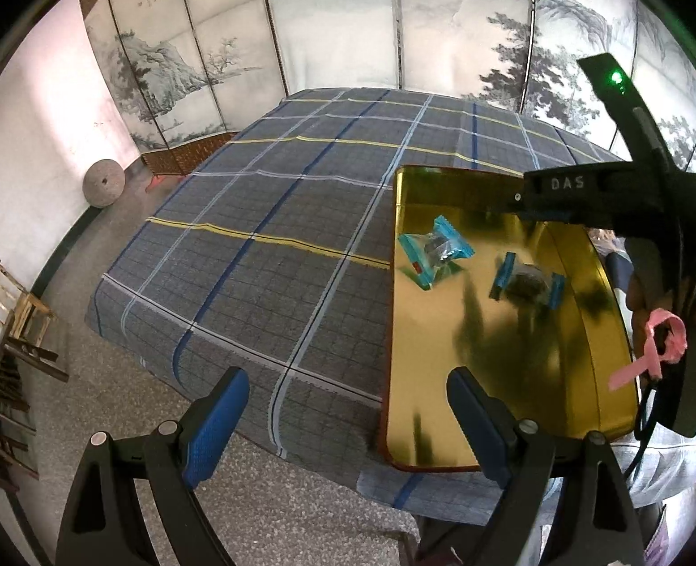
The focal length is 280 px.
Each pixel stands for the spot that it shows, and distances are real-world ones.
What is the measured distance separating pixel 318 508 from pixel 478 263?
75.0 cm

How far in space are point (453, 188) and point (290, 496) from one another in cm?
81.9

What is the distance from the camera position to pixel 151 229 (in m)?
0.31

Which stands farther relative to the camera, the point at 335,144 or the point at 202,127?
the point at 202,127

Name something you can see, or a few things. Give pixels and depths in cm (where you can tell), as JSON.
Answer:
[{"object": "gold tin tray", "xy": [506, 394]}, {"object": "teal-wrapped snack", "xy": [435, 253], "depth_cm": 20.5}, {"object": "blue-edged clear snack packet", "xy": [527, 284]}, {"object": "round stone", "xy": [104, 183]}]

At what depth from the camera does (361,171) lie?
32.2 centimetres

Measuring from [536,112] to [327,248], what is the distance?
1.11 metres

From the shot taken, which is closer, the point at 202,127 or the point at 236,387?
the point at 236,387

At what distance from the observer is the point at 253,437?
0.17 m

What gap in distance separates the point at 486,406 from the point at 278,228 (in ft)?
0.82

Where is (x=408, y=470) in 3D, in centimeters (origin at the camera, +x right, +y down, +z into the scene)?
(2.8, 8.5, 10.3)

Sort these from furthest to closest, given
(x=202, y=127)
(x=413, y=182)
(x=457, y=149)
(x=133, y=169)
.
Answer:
(x=133, y=169) > (x=202, y=127) > (x=457, y=149) > (x=413, y=182)

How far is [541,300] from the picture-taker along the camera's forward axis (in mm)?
189

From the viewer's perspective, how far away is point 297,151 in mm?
375

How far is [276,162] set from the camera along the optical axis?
361mm

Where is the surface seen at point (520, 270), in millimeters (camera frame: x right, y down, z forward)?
(141, -11, 194)

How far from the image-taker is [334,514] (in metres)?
0.56

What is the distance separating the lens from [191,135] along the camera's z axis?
1345 millimetres
